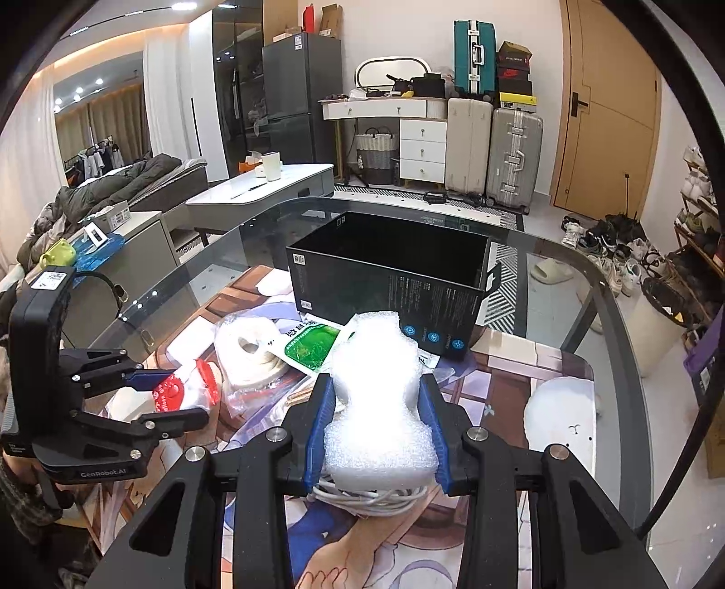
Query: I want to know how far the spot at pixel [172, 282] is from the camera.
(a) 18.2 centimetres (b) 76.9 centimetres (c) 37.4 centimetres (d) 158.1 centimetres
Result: c
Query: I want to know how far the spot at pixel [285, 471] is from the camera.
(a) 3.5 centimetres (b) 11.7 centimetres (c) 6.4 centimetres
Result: c
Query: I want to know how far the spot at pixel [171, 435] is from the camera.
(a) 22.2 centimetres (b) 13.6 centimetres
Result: b
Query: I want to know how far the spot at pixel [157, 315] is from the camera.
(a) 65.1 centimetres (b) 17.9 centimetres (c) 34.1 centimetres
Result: c
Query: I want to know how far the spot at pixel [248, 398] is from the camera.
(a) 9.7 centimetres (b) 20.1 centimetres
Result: b
